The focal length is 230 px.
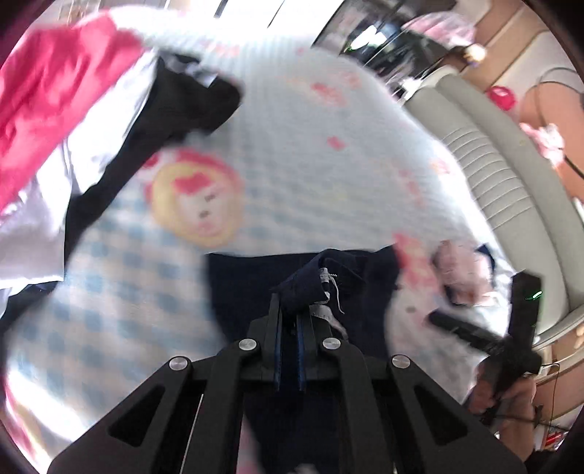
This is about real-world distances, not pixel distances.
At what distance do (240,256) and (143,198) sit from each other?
107 mm

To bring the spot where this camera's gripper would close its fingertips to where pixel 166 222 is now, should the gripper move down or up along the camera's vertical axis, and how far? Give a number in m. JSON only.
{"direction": "up", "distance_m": 0.052}

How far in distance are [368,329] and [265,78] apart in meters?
0.554

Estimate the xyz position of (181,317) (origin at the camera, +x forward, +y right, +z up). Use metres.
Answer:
(0.144, -0.075, -0.054)

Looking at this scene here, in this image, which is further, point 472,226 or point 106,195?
point 472,226

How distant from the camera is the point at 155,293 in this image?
0.142m

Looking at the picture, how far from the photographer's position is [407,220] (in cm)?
39.3

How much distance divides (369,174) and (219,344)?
15.39 inches

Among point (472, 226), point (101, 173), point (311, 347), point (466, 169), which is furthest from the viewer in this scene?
point (466, 169)

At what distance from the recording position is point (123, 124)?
0.458 feet

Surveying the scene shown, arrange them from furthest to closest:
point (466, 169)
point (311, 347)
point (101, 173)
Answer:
point (466, 169) > point (101, 173) > point (311, 347)

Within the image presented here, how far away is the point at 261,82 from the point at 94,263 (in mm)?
489

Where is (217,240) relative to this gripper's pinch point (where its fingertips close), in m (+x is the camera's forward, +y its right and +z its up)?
(0.062, -0.061, 0.036)

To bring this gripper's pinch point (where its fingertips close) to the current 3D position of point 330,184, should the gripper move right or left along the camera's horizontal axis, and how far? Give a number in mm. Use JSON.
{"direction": "right", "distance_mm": 66}

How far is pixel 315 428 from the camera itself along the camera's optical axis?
0.442 ft

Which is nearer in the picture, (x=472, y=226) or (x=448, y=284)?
(x=448, y=284)

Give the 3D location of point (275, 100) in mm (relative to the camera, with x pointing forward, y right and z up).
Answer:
(399, -22, 293)

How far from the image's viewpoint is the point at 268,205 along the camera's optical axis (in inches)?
9.54

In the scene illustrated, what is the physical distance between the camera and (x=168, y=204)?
18.5 centimetres

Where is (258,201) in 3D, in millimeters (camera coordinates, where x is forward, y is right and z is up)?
(239, -30, 43)

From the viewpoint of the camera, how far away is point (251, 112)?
33.4 centimetres

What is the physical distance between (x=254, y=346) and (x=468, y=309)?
0.471 metres

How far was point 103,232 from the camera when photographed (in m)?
0.140

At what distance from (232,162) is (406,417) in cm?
27.5

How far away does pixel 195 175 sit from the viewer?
0.216 meters

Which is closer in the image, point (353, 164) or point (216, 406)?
point (216, 406)

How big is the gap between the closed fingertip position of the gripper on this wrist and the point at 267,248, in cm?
8.9
